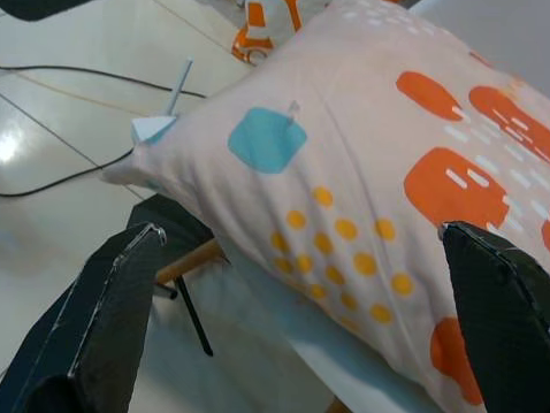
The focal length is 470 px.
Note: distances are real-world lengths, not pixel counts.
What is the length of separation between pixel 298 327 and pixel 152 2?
3.437ft

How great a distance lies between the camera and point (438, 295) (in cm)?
30.2

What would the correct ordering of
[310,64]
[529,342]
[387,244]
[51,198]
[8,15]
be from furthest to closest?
[8,15], [51,198], [310,64], [387,244], [529,342]

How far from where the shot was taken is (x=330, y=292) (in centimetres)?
32.9

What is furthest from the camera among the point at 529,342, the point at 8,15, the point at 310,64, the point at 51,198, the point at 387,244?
the point at 8,15

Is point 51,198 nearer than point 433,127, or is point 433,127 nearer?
point 433,127

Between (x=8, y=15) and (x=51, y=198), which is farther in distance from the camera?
(x=8, y=15)

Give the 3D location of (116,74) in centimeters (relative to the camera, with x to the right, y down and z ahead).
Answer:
(-33.2, -27.8, 96.3)

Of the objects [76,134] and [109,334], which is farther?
[76,134]

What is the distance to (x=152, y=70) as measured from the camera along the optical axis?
1.014 metres

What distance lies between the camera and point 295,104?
0.351 meters

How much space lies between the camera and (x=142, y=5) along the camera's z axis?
1.137m

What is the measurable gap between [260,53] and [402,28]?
0.753 meters

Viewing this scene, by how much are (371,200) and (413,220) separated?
3.1 centimetres

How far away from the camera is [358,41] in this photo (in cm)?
40.8

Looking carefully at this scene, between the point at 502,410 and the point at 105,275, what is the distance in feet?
0.245

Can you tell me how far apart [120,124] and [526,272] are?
0.893 m

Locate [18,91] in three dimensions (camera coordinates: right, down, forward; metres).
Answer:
(-0.471, -0.212, 0.841)

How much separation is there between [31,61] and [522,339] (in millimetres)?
1008

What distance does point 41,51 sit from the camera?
0.913 meters

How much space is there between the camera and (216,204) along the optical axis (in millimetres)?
333

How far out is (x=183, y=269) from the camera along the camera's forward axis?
0.708m

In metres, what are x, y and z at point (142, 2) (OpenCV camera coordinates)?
(-0.334, -0.510, 1.143)
